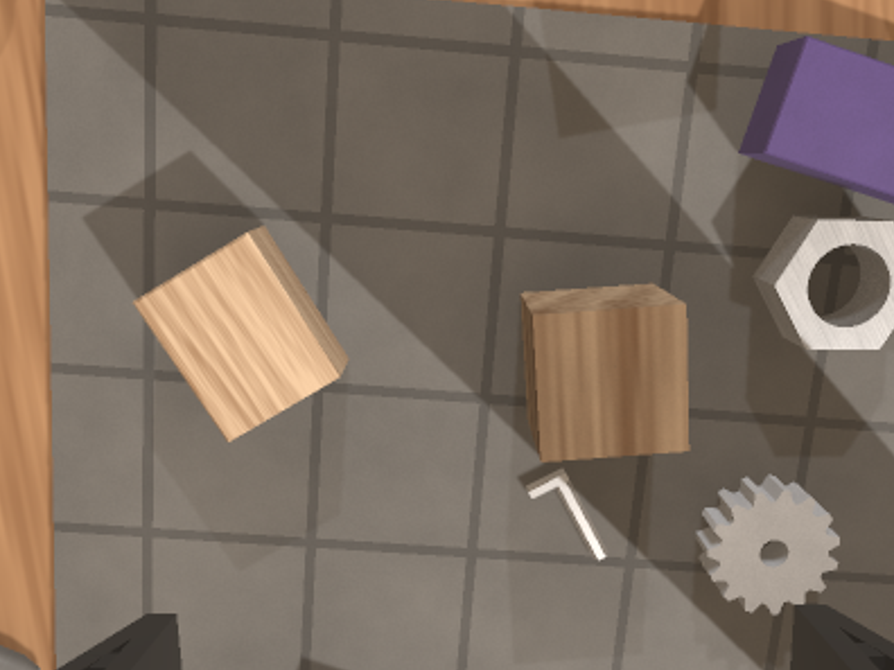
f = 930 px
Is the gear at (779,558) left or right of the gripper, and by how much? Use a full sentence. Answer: Measured left/right from the fingertips, the gear at (779,558) sits 3.9 in to the right.
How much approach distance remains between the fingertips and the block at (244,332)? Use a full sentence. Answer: Along where the gripper points, the separation between its tips and the block at (244,332) is 6.2 in.
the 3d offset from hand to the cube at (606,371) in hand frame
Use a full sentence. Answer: The end effector reaches the cube at (606,371) with its fingertips after moving 1.4 in to the right, 0.0 in up and 5.8 in forward.
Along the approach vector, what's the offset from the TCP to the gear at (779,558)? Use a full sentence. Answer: Projected onto the approach axis, the distance from the fingertips to the gear at (779,558) comes to 7.1 in.
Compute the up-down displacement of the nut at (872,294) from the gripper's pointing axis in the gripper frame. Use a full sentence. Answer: From the hand camera's perspective, the nut at (872,294) is offset from the gripper centerline by 0.7 in up.
